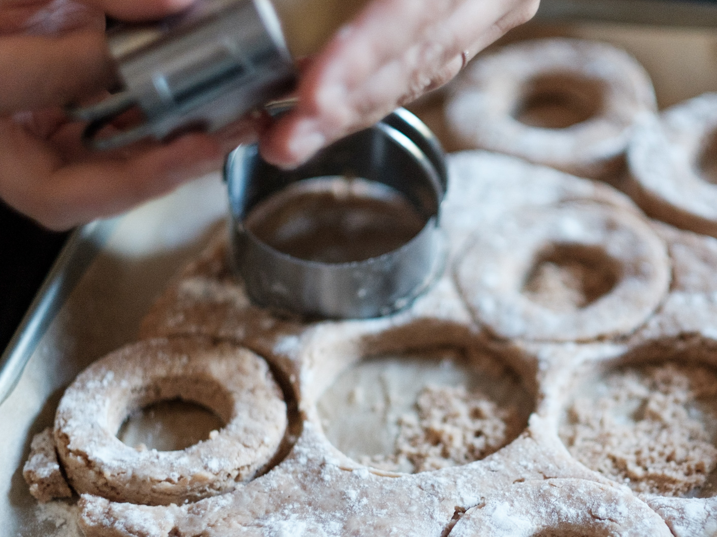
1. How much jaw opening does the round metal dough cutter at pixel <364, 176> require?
8.3 cm.
